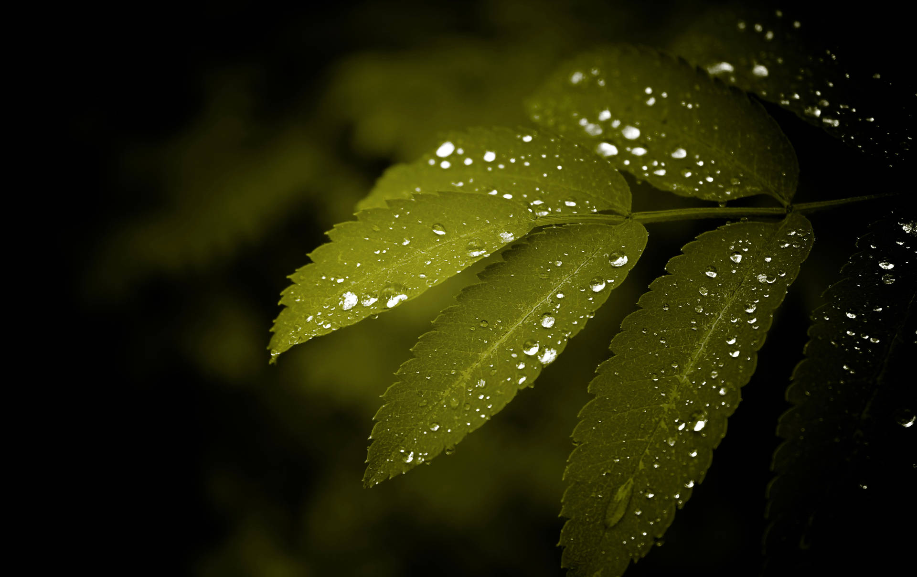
<question>Let me know the depth of the leaf stem. Use m. A rough figure will do. Answer in a sentence.</question>
<answer>The camera is separated from the leaf stem by 0.07 m.</answer>
<question>How far does the green leaf at <498, 339> sit from the leaf stem at <705, 212>, in m? A rough figure will do. Reply in plain English.</question>
<answer>Straight-line distance, the leaf stem at <705, 212> to the green leaf at <498, 339>: 0.03 m.</answer>
<question>Find the distance between the green leaf at <498, 339> and the camera. Use m. A rough figure will do. Answer in a sentence.</question>
<answer>From where the picture was taken, the green leaf at <498, 339> is about 0.07 m away.</answer>
<question>What distance separates pixel <644, 439> from the camera, in m? A rough figure will do. Answer in a sentence.</question>
<answer>Relative to the camera, pixel <644, 439> sits at a depth of 0.06 m.</answer>
<question>What distance is the small leaflet at <673, 390> from the camera at, in m? A rough figure will do. Answer in a sentence.</question>
<answer>The photo places the small leaflet at <673, 390> at a depth of 0.06 m.</answer>
